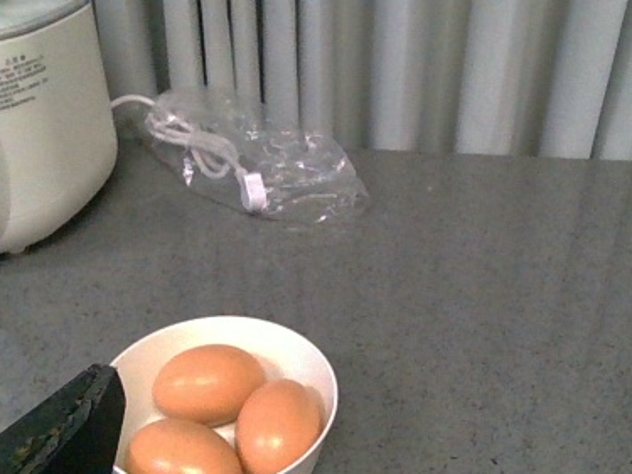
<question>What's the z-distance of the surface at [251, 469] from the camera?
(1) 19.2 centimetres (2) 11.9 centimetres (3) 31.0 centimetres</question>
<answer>(3)</answer>
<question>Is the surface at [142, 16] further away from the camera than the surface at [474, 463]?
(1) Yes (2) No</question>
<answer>(1)</answer>
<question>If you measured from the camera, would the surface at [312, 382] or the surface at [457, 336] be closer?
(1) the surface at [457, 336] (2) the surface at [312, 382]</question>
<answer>(2)</answer>
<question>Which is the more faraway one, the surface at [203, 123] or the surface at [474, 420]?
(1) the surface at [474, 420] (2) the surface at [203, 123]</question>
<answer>(2)</answer>
